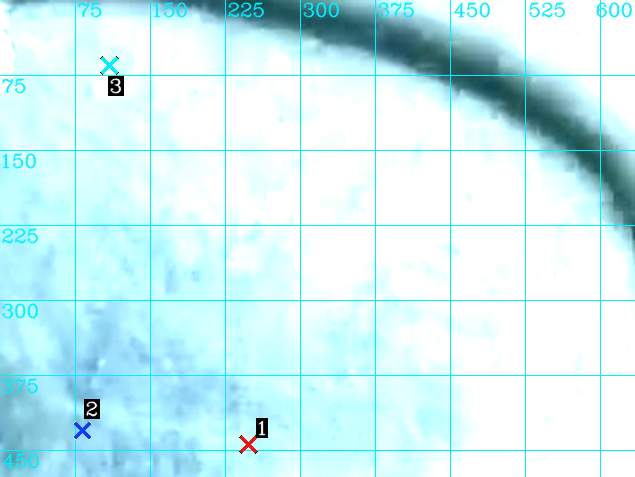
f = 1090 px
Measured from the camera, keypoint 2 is 16.4 centimetres away.
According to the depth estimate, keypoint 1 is 16.6 centimetres from the camera.
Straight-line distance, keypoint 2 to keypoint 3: 5.9 centimetres.
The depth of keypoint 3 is 17.9 centimetres.
